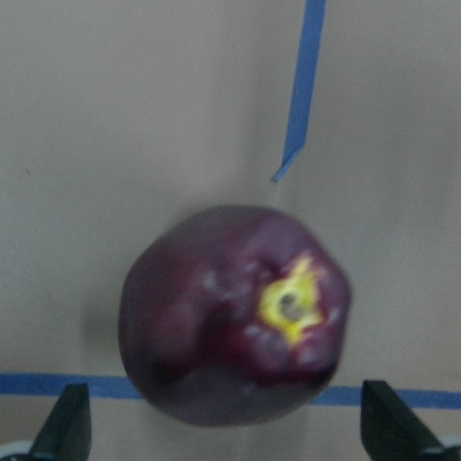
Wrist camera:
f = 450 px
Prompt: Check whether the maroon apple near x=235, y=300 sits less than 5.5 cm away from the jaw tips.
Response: yes

